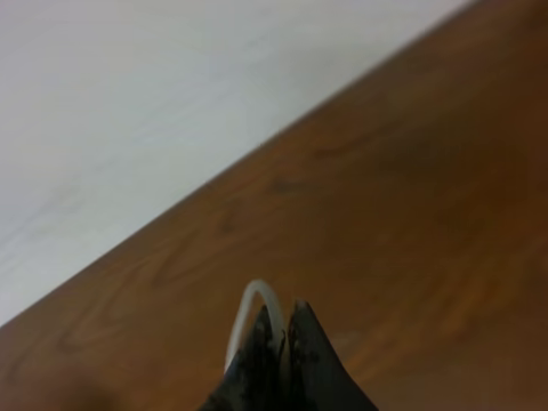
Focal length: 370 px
Estimate the camera's range to the spot at column 48, row 247. Spell it out.
Fifty-six centimetres.
Estimate depth: the spot at column 54, row 242. Spell it out.
Fifty-six centimetres.
Please verify whether the lens is less than 40 centimetres from the spot at column 74, row 379. Return a boolean.
False
